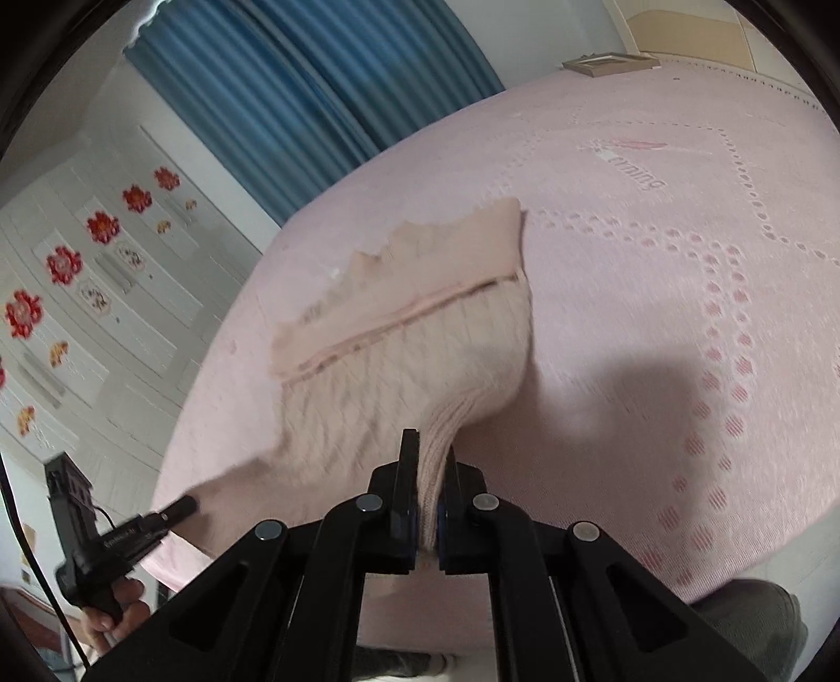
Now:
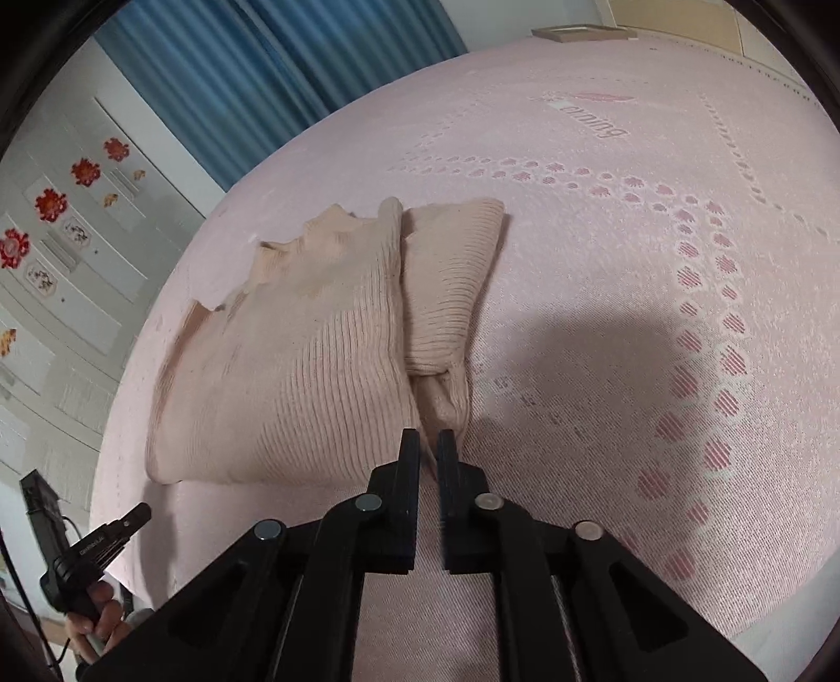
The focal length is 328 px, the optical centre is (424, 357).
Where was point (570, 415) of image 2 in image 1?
[636, 409]
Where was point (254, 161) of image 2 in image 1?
[307, 196]
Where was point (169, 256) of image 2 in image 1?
[225, 286]
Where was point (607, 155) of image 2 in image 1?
[651, 208]
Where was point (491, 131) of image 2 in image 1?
[553, 184]
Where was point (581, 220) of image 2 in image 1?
[635, 268]
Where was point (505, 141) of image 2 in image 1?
[567, 195]
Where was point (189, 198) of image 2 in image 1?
[242, 229]
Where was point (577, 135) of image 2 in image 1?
[625, 188]
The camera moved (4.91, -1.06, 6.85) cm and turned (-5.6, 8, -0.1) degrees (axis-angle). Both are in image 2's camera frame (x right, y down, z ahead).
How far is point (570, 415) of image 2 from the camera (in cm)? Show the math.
Match in image 1: (636, 409)
Lens distortion: too large to triangulate
Depth by eye ≈ 13.8 cm
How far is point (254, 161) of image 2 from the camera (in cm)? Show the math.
Match in image 1: (307, 196)
Lens distortion: too large to triangulate
Depth by eye ≈ 171.2 cm
